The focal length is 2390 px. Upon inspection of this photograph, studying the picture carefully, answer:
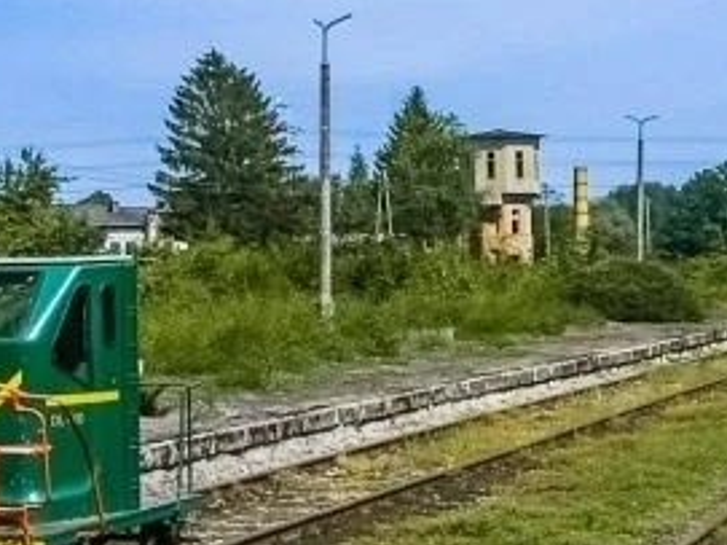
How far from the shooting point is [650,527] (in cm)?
1601

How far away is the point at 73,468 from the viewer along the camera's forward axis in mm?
13109

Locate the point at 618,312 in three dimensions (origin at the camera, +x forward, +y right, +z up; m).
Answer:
(57.82, 6.18, -0.98)

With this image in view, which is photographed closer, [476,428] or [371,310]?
[476,428]

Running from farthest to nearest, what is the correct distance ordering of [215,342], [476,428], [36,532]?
1. [215,342]
2. [476,428]
3. [36,532]

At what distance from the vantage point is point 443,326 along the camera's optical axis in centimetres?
4640

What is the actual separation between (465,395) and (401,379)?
335cm

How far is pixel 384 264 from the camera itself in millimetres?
52292

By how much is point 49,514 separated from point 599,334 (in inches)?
1518

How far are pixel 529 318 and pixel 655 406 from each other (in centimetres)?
2148

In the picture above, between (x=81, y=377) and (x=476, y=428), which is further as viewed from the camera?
(x=476, y=428)

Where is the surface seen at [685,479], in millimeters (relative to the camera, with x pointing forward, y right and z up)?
(19178, 2595, -1673)

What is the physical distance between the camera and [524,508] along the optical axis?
57.0 feet

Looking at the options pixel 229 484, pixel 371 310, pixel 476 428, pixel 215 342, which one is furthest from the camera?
pixel 371 310

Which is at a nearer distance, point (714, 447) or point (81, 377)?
point (81, 377)

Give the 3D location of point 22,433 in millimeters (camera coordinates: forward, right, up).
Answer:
(12750, -1764, -841)

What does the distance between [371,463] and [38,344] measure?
30.3 feet

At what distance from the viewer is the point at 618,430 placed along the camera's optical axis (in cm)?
2488

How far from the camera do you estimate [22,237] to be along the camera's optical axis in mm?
30899

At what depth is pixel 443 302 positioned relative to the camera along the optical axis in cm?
4982

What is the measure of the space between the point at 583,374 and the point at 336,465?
14144 millimetres

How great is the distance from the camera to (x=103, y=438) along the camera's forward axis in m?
13.4

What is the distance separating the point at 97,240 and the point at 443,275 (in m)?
18.6
